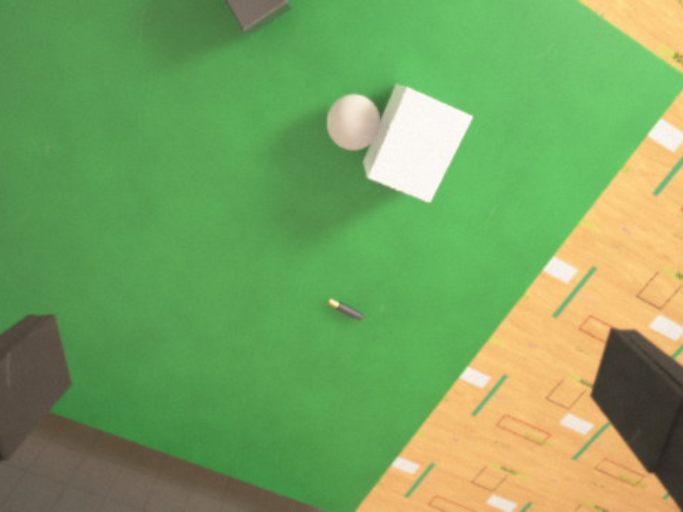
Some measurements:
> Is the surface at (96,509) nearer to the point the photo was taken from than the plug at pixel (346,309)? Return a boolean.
False
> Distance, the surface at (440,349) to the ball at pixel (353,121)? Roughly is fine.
That's roughly 26 centimetres.
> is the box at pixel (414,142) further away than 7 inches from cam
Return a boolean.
True
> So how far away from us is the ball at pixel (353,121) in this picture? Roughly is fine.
The depth is 34 centimetres.
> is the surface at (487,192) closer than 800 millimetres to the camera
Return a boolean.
True
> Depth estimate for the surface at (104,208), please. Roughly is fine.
Roughly 41 centimetres from the viewpoint.
